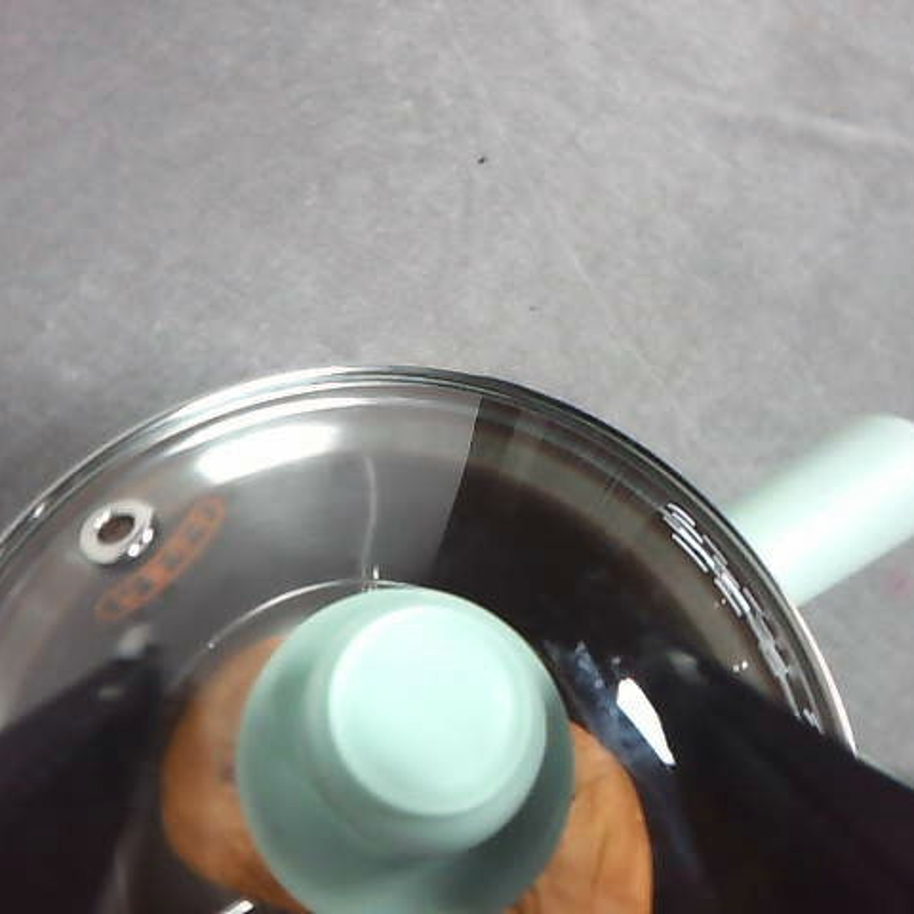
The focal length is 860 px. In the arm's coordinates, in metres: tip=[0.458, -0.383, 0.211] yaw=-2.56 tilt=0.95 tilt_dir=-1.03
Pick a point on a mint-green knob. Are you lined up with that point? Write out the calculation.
Mint-green knob: at (423, 716)
Going straight down, the gripper lands at: (413, 665)
Gap right in the image ≈ 0.000 m
Gap up in the image ≈ -0.012 m
Image right, in the arm's axes = (cos(yaw), sin(yaw)) = (cos(-2.56), sin(-2.56)) = (-0.836, -0.549)
Image up, in the arm's axes = (-sin(yaw), cos(yaw)) = (0.549, -0.836)
Move = gap right × image right + gap up × image up = 0.000 × (-0.836, -0.549) + (-0.012) × (0.549, -0.836) = (-0.007, 0.010) m
Goal = tip + move = (0.458, -0.383) + (-0.007, 0.010) = (0.451, -0.373) m
Length of the move = √((-0.007)² + 0.010²) = 0.012 m
Lined up (within 0.02 m)? 0.012 < 0.02, so yes
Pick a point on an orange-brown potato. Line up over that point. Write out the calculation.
Orange-brown potato: at (600, 838)
Going straight down, the gripper lands at: (413, 665)
Gap right in the image ≈ 0.034 m
Gap up in the image ≈ -0.016 m
Image right, in the arm's axes = (cos(yaw), sin(yaw)) = (cos(-2.56), sin(-2.56)) = (-0.836, -0.549)
Image up, in the arm's axes = (-sin(yaw), cos(yaw)) = (0.549, -0.836)
Move = gap right × image right + gap up × image up = 0.034 × (-0.836, -0.549) + (-0.016) × (0.549, -0.836) = (-0.037, -0.005) m
Goal = tip + move = (0.458, -0.383) + (-0.037, -0.005) = (0.421, -0.388) m
Length of the move = √((-0.037)² + (-0.005)²) = 0.037 m
Lined up before the move (within 0.02 m)? 0.037 ≥ 0.02, so no
